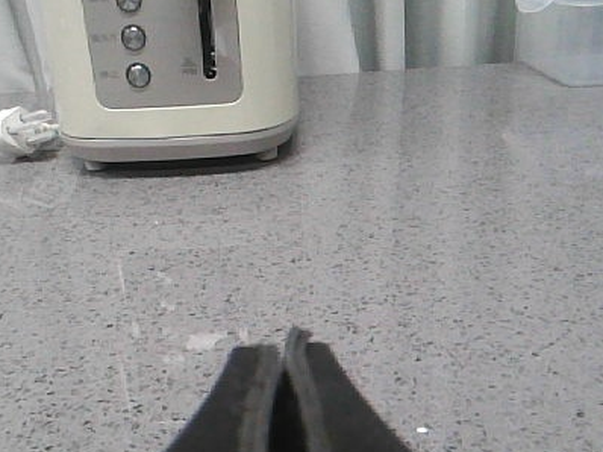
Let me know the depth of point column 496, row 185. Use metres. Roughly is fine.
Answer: 0.41
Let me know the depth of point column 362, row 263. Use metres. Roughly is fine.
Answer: 0.34
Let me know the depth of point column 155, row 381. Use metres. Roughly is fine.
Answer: 0.26
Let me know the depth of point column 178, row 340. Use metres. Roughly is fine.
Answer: 0.28
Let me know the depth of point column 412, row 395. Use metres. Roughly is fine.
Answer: 0.25
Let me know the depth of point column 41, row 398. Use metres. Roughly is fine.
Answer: 0.25
